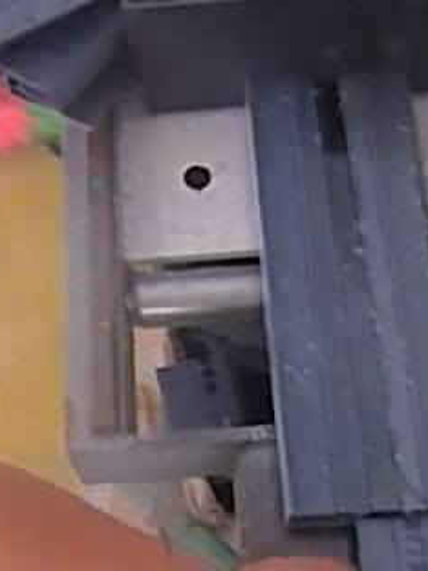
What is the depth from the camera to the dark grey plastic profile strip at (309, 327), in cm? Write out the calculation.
Opposite edges: (298, 79), (331, 522)
Physical size across the line of sight ≈ 27.8 cm
Apparent size = sqrt((331 - 298)^2 + (522 - 79)^2) = 444 px
Focal length ≈ 1030 px
Distance = focal length * physical size / apparent size = 1030 * 27.8 / 444 = 64.5 cm
